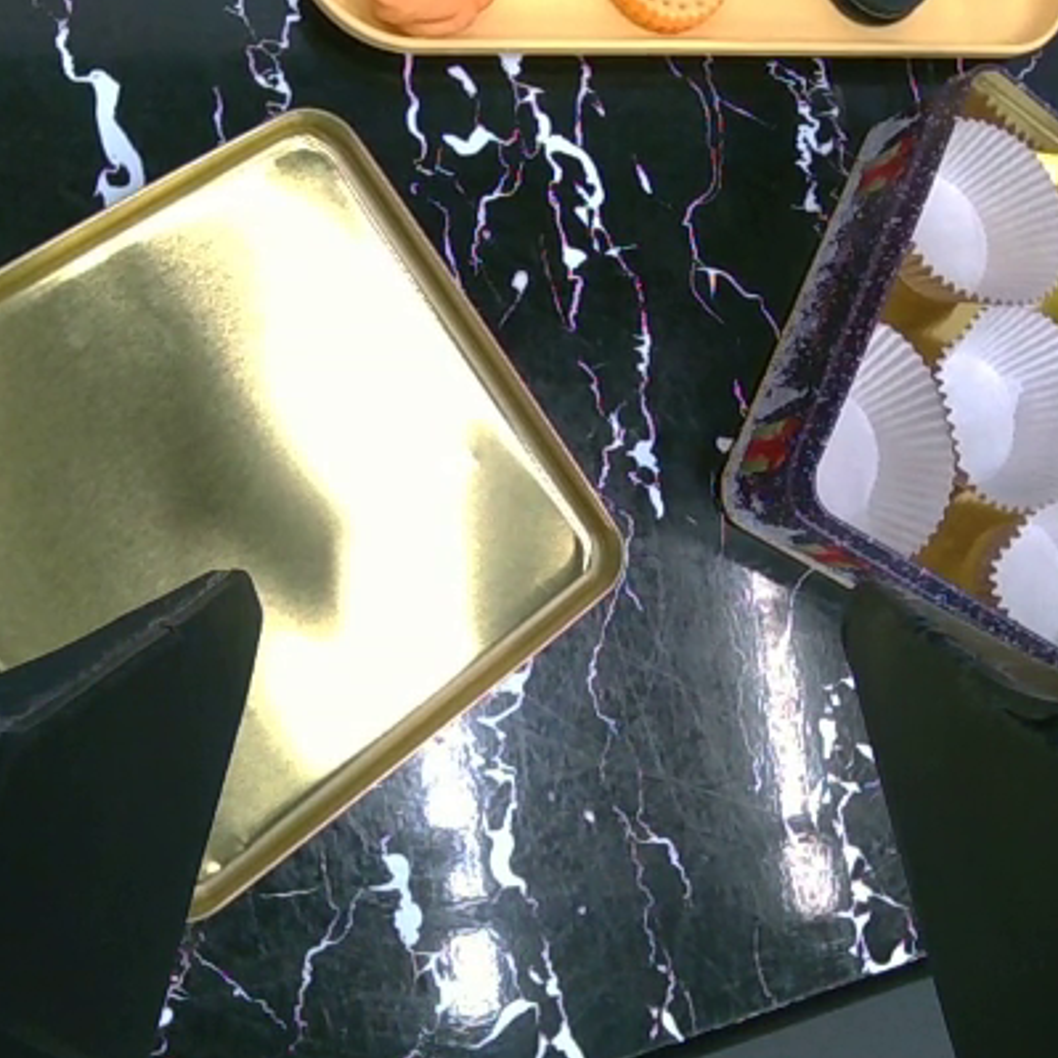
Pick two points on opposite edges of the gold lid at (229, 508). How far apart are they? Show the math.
Real size ~ 17.9 cm
Edge pixels: (30, 255), (416, 747)
Size in pixels = sqrt((416 - 30)**2 + (747 - 255)**2) = 625 px
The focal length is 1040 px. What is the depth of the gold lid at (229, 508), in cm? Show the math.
Distance = focal length * real size / size in pixels = 1040 * 17.9 / 625 = 29.8 cm
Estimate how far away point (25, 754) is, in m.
0.085
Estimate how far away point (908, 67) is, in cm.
39.9
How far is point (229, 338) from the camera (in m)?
0.304
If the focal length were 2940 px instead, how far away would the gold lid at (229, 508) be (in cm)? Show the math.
Distance = focal length * real size / size in pixels = 2940 * 17.9 / 625 = 84.2 cm
